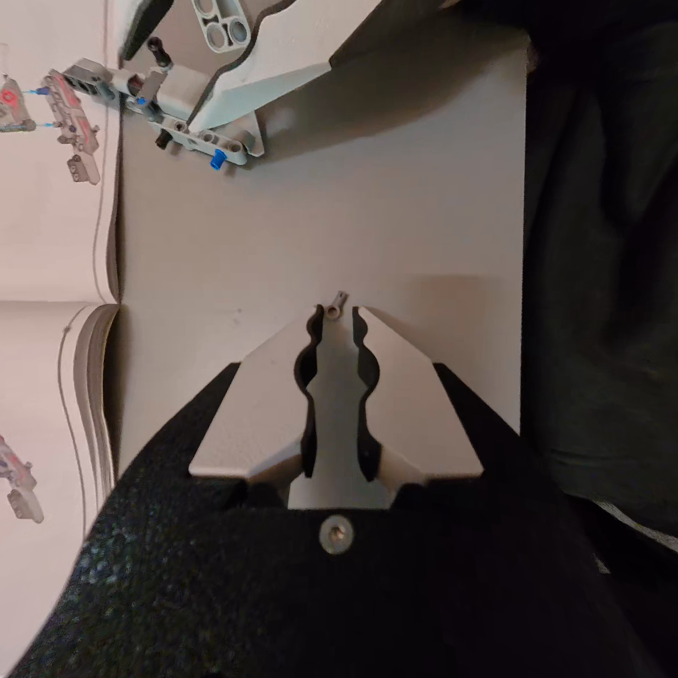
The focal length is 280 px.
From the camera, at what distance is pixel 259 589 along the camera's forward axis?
0.143 ft

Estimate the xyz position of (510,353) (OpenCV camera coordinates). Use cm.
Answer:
(9.2, 0.8, 15.4)

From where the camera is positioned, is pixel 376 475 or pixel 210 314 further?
pixel 210 314

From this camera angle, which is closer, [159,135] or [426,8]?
[426,8]

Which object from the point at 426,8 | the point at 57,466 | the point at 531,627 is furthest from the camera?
the point at 57,466

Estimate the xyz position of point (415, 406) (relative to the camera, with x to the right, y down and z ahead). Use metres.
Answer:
(0.022, 0.019, 0.080)

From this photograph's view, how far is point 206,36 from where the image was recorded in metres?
0.097

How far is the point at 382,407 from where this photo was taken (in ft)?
0.262

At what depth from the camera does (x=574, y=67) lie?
0.174 metres

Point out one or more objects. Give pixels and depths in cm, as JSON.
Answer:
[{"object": "small grey lego connector pin", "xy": [335, 307], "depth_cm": 15.3}, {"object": "blue pin", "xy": [218, 160], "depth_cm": 14.5}]

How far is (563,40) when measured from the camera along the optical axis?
0.166m

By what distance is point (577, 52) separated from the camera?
0.173 meters

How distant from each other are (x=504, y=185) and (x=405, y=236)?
0.203ft

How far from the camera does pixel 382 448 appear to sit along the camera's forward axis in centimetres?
6.9

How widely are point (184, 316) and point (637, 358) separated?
23.5 cm

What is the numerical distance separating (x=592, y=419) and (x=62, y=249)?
290mm

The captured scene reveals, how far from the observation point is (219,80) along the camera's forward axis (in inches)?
4.22

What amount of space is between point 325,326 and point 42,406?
5.47 inches
